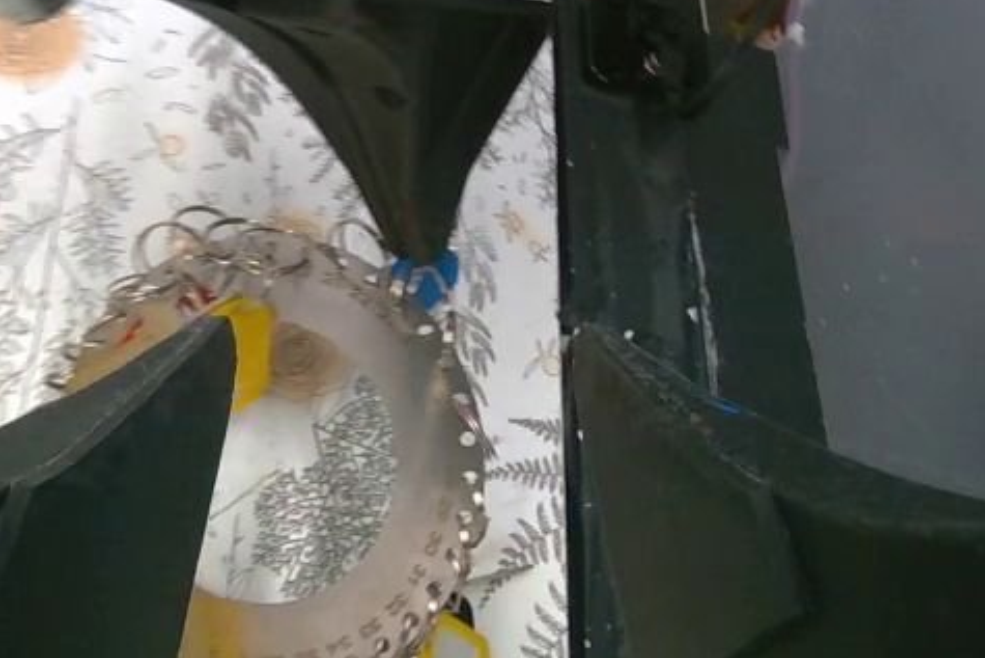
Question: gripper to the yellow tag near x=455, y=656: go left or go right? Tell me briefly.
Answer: From what I can see, right.

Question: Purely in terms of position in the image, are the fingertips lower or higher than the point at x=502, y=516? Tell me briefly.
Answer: The fingertips are higher in the image.

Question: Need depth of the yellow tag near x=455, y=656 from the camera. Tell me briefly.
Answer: The camera is 26.1 cm from the yellow tag near x=455, y=656.

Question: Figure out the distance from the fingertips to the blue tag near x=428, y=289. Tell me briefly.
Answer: I'd put it at 10.1 cm.

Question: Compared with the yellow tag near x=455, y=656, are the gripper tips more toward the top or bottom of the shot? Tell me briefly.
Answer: The gripper tips are closer to the top edge than the yellow tag near x=455, y=656.

